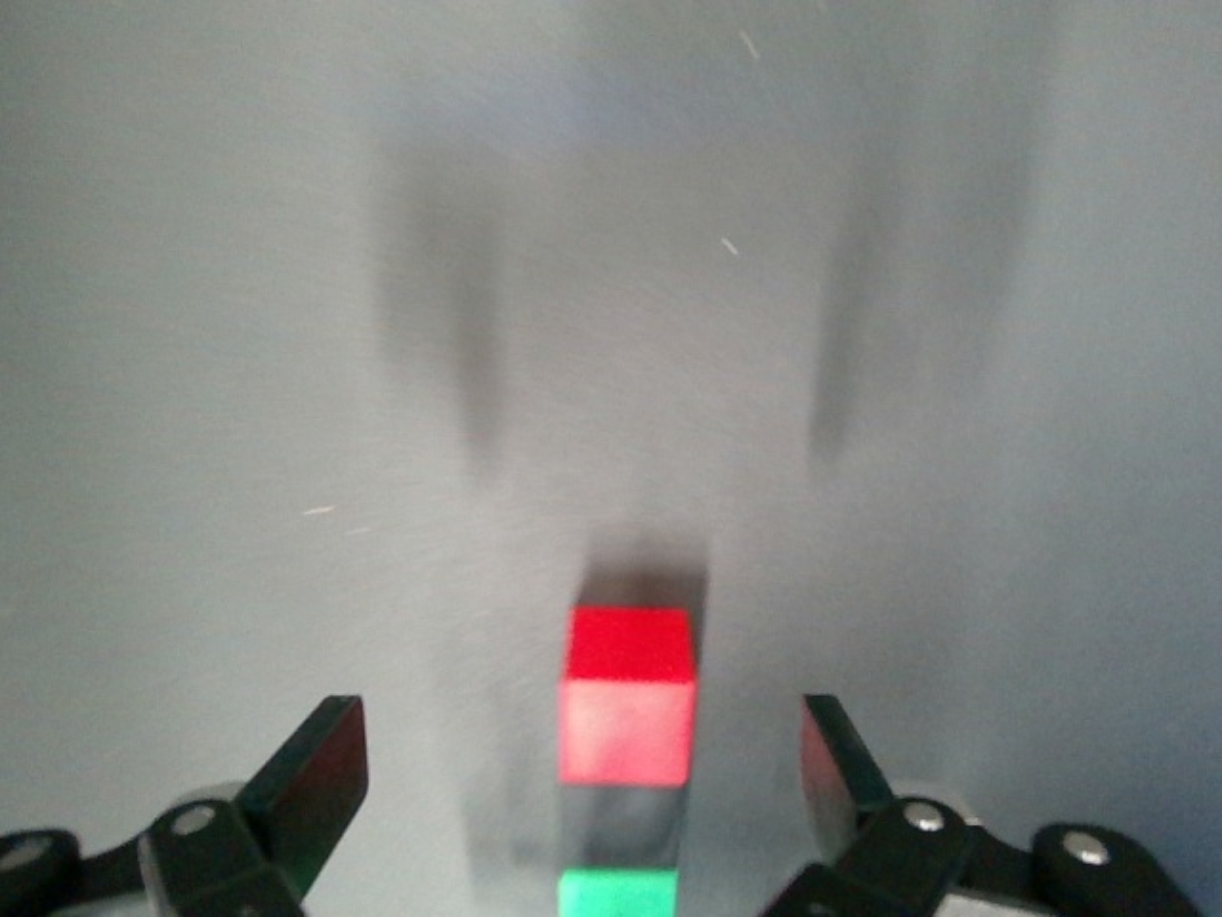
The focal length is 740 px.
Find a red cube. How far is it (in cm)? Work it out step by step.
Position in the image: (631, 663)
Opposite edges: (628, 608), (628, 784)
Size in pixels = 784 - 608 = 176 px
Actual size ≈ 4.8 cm
Depth = focal length × actual size / size in pixels = 740 × 4.8 / 176 = 20.2 cm
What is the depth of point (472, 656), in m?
0.23
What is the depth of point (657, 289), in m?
0.19
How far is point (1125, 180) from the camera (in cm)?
18.4
